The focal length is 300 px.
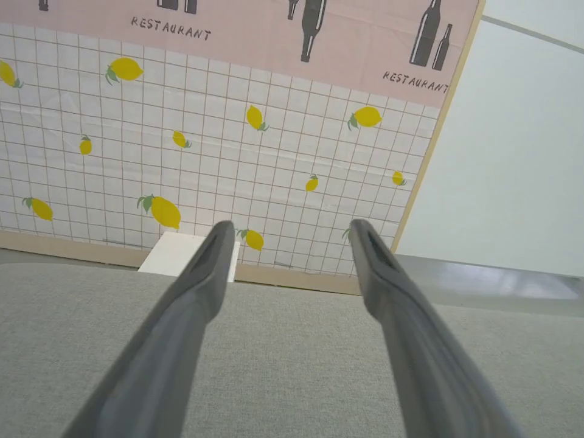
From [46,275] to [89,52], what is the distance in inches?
22.54

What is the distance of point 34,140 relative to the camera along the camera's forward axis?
0.714 metres

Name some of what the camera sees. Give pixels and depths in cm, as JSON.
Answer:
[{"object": "lemon-patterned wall", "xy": [165, 152], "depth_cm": 76.0}]

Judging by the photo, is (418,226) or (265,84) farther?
(418,226)

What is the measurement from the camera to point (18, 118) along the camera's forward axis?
687 mm

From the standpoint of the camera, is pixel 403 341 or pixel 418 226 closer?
pixel 403 341

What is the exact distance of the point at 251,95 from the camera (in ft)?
2.358

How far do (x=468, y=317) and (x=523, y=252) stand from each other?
3.510 ft

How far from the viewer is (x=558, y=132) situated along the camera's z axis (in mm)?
1018

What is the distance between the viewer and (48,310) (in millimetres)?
286

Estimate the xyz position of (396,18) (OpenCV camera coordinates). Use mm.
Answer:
(242, -466, 677)

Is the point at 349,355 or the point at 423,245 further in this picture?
the point at 423,245

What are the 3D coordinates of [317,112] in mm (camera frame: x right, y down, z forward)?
(63, -270, 750)

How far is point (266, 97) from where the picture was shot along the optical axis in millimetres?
723

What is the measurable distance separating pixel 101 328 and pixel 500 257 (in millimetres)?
1391

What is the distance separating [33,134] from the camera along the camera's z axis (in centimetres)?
70.7

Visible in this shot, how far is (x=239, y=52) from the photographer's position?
0.674 m

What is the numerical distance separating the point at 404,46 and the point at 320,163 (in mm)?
342
